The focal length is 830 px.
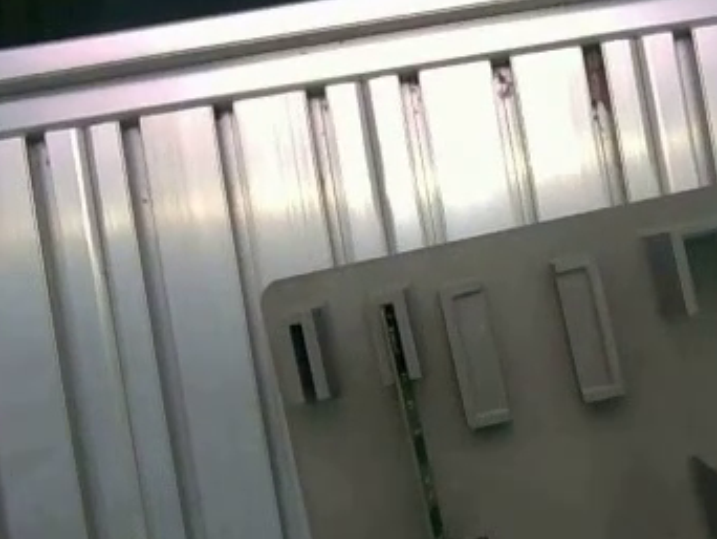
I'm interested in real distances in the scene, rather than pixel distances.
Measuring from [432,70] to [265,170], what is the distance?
0.083 metres

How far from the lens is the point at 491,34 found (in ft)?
1.142

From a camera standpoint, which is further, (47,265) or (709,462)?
(47,265)

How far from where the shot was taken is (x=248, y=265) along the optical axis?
1.190 ft

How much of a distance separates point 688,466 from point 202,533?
0.205 meters

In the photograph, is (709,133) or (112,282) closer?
(709,133)

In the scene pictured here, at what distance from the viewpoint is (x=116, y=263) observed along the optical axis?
366 mm

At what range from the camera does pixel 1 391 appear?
370mm

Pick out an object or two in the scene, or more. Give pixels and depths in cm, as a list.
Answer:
- plate (648, 433): 33.0 cm

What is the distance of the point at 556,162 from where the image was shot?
0.345m

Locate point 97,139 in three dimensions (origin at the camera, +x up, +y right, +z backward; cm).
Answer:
(5.5, -10.9, -36.7)

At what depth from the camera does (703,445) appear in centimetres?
32.8

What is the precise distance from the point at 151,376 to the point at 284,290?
2.66 inches

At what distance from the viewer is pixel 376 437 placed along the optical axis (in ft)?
1.126

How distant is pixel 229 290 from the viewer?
36.0cm

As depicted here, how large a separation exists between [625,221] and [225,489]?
201mm

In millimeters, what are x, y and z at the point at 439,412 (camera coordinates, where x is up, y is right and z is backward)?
(-58, 34, -340)

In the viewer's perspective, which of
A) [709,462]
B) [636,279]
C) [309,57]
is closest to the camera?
[709,462]
